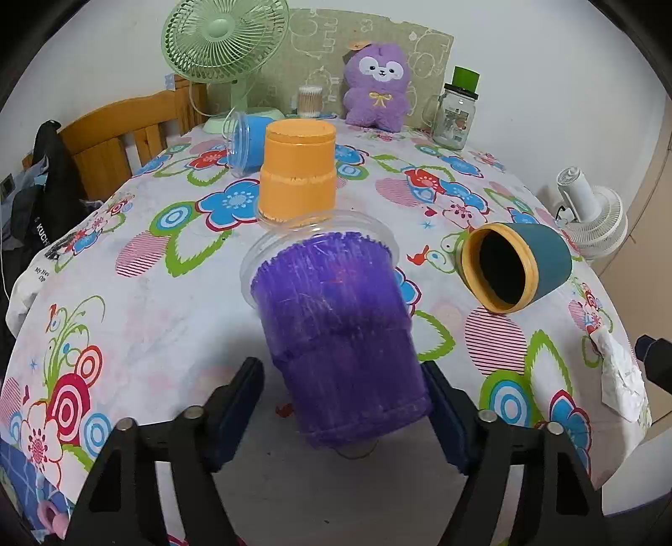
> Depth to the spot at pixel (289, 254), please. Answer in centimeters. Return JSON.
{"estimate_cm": 9.0}
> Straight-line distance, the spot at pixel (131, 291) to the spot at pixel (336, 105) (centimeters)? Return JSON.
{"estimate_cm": 57.3}
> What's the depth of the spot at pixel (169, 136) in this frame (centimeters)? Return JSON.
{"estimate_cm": 48.5}
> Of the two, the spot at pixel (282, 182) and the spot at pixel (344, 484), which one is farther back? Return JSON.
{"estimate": "spot at pixel (282, 182)"}
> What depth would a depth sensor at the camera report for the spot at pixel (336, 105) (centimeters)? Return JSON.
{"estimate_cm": 48.7}
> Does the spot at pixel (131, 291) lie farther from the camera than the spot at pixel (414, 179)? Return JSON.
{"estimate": false}
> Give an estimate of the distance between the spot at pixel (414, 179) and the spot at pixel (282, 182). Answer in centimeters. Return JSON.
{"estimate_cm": 19.5}
